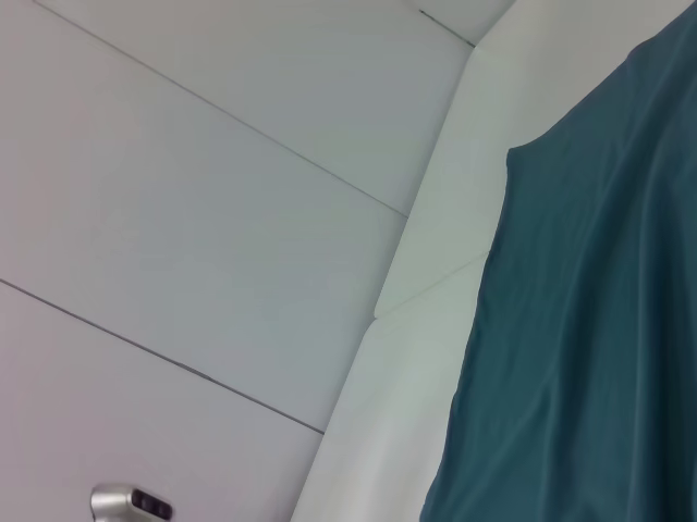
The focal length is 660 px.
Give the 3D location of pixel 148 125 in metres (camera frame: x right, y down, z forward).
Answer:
(-0.314, -0.212, 1.012)

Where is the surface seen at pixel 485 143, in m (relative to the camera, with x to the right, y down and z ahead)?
(0.183, -0.171, 0.927)

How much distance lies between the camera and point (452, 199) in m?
0.940

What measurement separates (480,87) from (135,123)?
0.555 meters

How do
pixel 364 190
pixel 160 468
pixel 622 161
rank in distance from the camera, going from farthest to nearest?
pixel 364 190, pixel 160 468, pixel 622 161

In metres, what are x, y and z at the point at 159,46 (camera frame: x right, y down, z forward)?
(-0.310, -0.348, 1.058)

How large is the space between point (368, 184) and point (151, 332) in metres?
0.434

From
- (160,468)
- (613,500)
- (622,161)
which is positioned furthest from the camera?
(160,468)

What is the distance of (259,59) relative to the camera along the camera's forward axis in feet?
3.668

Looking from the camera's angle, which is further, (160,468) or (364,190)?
(364,190)

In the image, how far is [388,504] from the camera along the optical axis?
0.646m

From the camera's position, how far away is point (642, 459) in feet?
1.136

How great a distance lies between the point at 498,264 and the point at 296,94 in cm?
59.5

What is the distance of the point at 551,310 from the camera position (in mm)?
516

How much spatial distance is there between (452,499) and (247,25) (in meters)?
0.895

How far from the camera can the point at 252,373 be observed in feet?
3.139

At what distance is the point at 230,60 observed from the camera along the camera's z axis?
3.599 feet

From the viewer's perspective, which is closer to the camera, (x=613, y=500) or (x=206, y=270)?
(x=613, y=500)

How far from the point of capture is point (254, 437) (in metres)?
0.933

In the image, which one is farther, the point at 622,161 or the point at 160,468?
the point at 160,468

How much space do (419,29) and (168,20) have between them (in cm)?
46.7

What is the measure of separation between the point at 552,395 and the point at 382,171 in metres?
0.729

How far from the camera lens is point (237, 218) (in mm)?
1020
